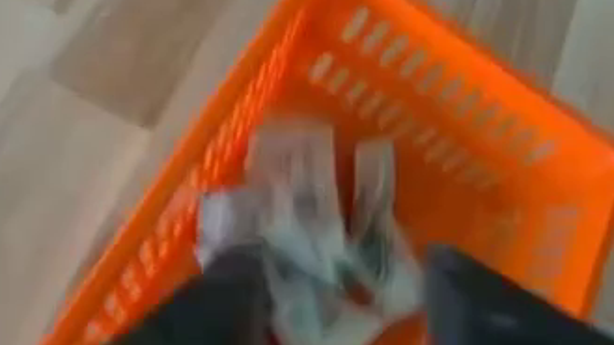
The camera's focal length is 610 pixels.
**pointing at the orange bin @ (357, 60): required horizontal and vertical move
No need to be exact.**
To face the orange bin head-on, the hand should translate 1 cm right and 2 cm up.

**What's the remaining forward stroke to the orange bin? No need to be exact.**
Along the tool axis, the orange bin sits beyond the tool tip by 10 cm.

